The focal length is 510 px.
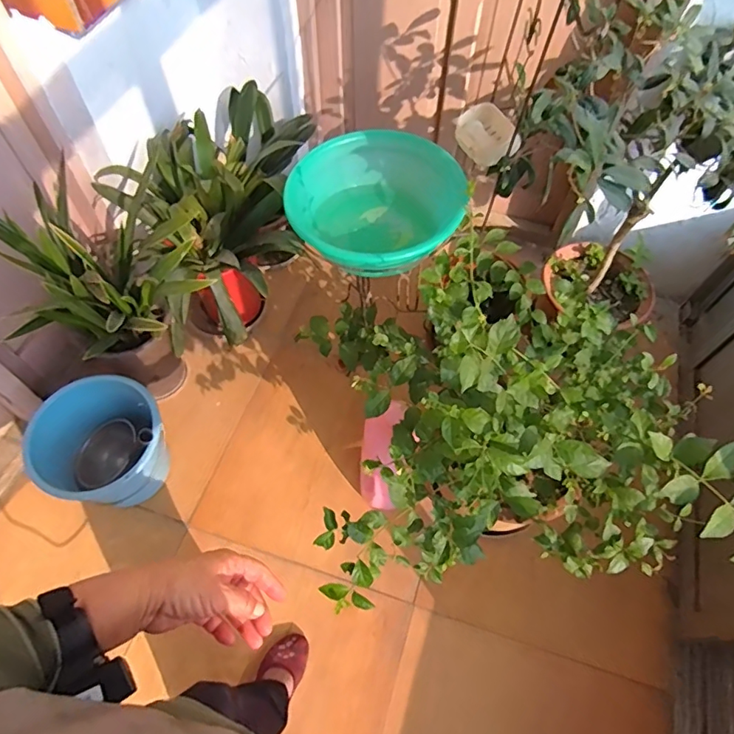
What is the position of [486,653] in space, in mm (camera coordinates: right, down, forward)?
(276, 659, 1180)

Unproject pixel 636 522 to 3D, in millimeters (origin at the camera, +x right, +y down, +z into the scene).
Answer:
(484, 278, 918)

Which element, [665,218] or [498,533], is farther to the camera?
[665,218]

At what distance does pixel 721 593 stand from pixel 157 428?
1.250 m

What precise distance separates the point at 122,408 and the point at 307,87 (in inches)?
41.92

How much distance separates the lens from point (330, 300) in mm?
1592

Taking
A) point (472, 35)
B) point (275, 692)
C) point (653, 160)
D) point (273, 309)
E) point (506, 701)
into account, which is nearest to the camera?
point (653, 160)

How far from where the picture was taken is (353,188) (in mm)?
1200

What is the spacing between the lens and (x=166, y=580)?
436mm

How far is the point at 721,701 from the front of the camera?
1.037 meters

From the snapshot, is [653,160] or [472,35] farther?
[472,35]

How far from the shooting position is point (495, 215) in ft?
5.483

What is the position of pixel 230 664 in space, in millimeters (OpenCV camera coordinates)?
(-307, 667, 1148)

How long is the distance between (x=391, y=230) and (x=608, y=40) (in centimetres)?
52.0

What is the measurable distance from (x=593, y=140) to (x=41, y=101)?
1.090m

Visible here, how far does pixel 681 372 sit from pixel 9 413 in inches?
71.06

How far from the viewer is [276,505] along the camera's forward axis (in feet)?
4.302

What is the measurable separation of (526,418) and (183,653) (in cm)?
95.3

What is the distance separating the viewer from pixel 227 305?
129.3 cm

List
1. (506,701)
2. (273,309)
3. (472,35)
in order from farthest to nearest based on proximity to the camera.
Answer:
1. (273,309)
2. (472,35)
3. (506,701)

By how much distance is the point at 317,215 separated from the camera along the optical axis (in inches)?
46.84

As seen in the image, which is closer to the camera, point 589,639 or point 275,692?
point 275,692

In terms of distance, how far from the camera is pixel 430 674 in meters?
1.171
